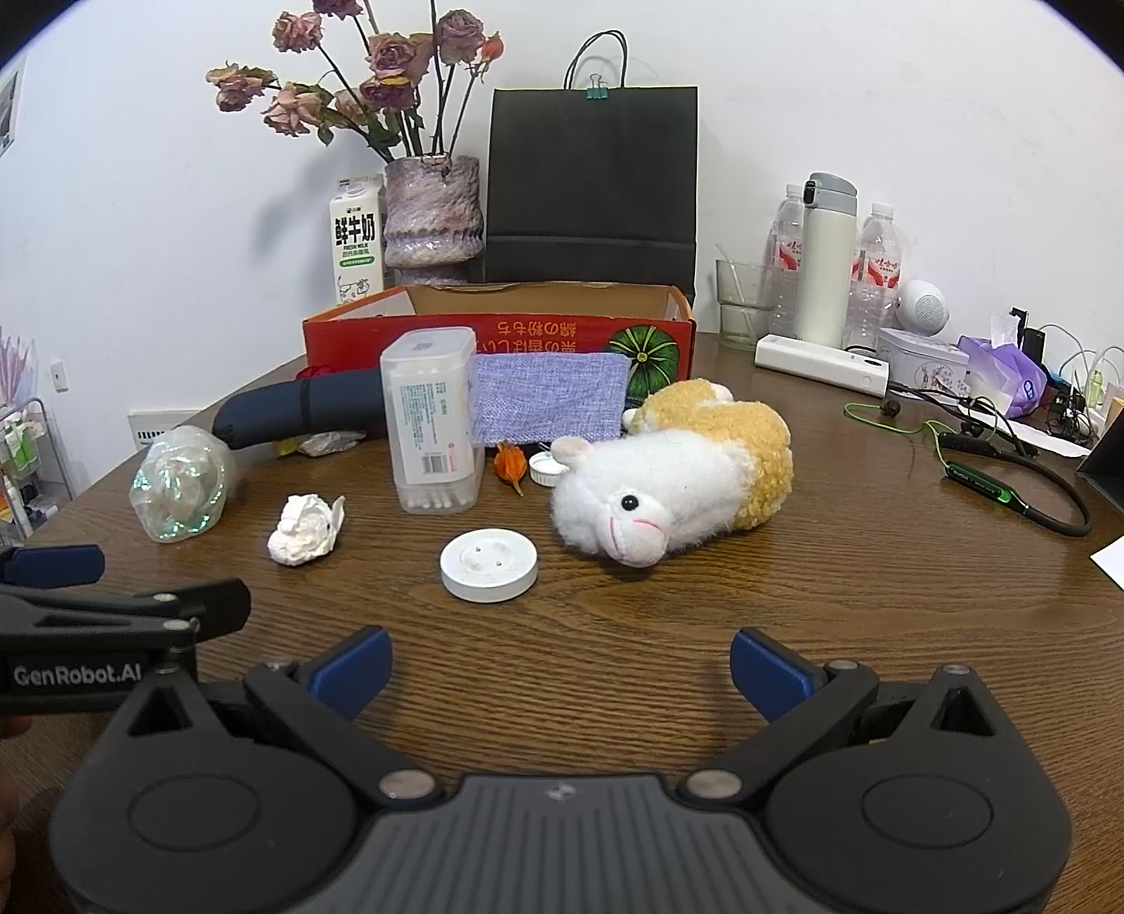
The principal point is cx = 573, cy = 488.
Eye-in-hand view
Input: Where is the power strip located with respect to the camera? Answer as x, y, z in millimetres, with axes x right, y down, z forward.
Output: [271, -152, 485]
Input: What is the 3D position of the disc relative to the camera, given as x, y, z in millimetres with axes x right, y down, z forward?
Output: [-30, 24, 213]
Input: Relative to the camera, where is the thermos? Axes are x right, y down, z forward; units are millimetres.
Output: [304, -282, 491]
